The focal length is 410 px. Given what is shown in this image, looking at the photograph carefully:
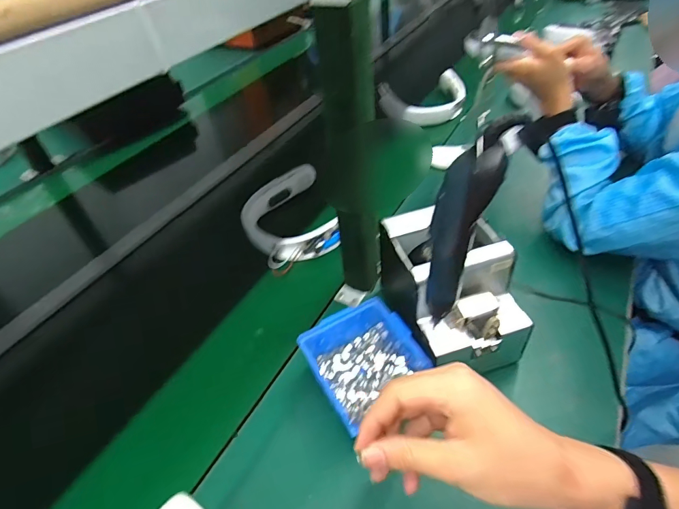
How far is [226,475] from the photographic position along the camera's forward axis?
17.75 inches

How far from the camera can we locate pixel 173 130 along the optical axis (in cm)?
130.2

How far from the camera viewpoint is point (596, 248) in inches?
23.77

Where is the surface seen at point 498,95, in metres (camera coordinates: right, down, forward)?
(0.438, -0.439, 1.132)

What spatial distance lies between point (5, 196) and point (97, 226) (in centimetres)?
25.2

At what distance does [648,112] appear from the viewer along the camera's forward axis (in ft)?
2.489

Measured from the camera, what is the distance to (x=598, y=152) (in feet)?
2.098

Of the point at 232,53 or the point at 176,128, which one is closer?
the point at 176,128

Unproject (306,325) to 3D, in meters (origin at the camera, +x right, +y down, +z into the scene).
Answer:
(-0.052, 0.111, 0.636)

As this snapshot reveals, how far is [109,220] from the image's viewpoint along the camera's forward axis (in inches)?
49.47

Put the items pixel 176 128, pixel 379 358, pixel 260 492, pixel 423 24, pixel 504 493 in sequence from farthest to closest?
pixel 423 24
pixel 176 128
pixel 379 358
pixel 260 492
pixel 504 493

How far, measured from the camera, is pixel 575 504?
0.883ft

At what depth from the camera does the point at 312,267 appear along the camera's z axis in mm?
730

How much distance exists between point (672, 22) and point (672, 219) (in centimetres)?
58.7

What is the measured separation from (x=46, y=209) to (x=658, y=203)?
4.966 ft

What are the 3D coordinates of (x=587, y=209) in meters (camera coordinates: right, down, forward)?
(0.368, -0.066, 0.608)

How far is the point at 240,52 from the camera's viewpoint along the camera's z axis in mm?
1480

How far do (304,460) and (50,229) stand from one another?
4.217 ft

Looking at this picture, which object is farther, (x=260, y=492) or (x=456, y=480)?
(x=260, y=492)

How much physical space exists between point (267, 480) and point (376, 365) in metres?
0.189

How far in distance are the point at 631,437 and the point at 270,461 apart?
0.824 meters

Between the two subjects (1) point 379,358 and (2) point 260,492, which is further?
(1) point 379,358

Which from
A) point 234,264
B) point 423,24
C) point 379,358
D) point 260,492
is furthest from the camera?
point 423,24
